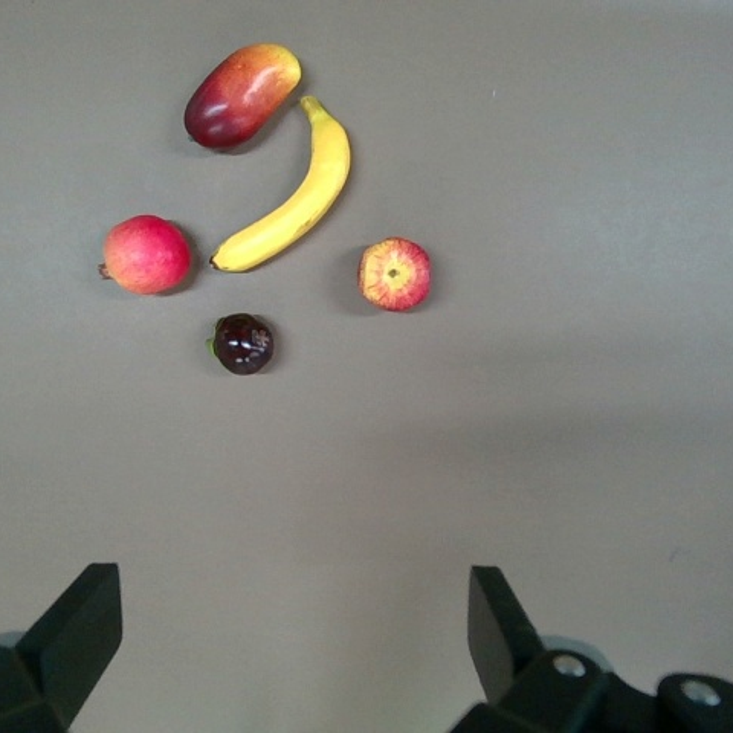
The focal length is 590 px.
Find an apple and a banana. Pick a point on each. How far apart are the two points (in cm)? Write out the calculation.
Apple: pixel (393, 275), depth: about 55.2 cm
Banana: pixel (284, 225), depth: about 57.0 cm
Offset across the image: about 11.5 cm
Depth offset = 57.0 - 55.2 = 1.8 cm
Total distance = sqrt(offset across the image^2 + depth offset^2) = sqrt(11.5^2 + 1.8^2) = 11.6 cm
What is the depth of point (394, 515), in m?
0.65
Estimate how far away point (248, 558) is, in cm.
66.1
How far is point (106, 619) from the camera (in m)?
0.14
